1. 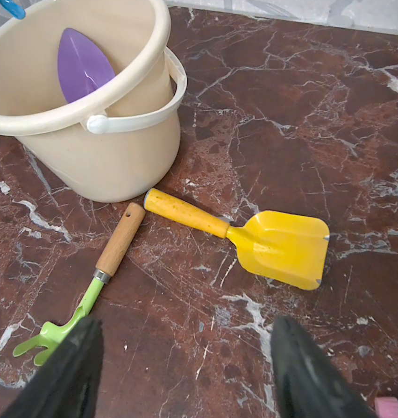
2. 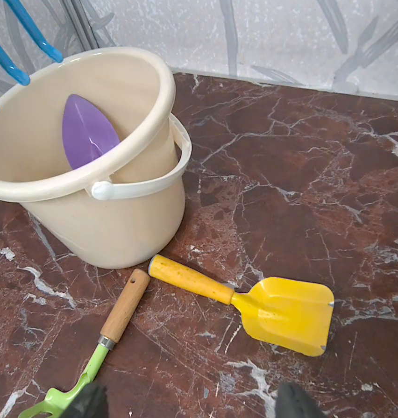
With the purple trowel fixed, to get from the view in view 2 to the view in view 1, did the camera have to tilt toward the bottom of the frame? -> yes
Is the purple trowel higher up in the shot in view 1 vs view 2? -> yes
